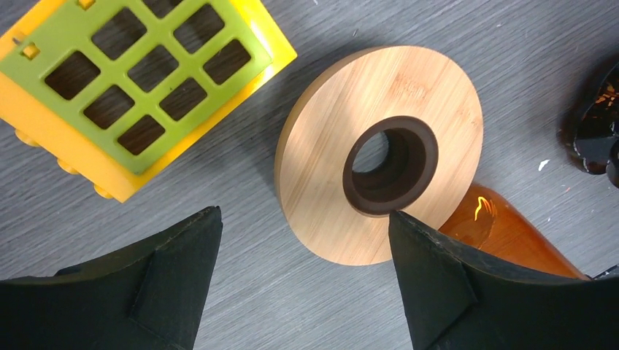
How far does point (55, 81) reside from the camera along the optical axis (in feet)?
0.412

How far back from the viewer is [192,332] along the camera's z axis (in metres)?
0.113

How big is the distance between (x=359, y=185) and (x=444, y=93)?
65 millimetres

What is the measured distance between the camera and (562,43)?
0.194 metres

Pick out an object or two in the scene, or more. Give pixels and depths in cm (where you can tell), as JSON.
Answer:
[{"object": "round wooden disc", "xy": [328, 139], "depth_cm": 14.4}, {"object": "orange glass vessel", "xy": [511, 236]}]

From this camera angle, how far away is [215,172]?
171 millimetres

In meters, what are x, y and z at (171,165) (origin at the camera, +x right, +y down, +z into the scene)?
(-0.071, -0.006, 0.162)

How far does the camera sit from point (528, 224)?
0.199 meters

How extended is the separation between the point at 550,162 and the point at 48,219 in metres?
0.328

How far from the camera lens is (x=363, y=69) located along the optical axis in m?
0.137

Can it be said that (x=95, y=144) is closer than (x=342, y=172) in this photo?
Yes

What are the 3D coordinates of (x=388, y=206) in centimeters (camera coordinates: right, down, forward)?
(4.5, 1.7, 17.7)

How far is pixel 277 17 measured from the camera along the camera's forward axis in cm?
14.6

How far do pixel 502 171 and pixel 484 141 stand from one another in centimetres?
3.6

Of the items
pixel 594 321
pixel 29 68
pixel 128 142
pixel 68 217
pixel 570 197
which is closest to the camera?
pixel 594 321

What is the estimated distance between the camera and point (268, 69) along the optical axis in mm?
124

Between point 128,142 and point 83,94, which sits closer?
point 83,94

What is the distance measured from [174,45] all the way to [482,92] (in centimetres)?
17.7
